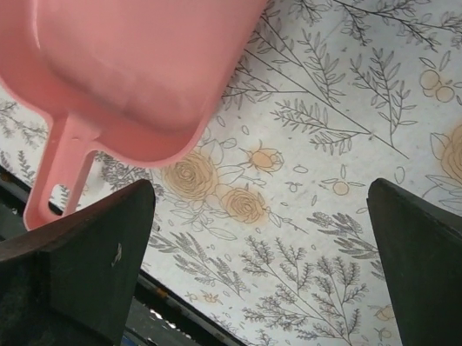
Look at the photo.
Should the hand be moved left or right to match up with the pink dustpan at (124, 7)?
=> For the pink dustpan at (124, 7), it's left.
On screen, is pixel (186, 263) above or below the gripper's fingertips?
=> In the photo, pixel (186, 263) is below the gripper's fingertips.
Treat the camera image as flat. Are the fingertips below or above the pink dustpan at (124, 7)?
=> The fingertips appear below the pink dustpan at (124, 7) in the camera image.
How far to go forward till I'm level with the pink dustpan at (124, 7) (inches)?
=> I'd say 4.3 in.
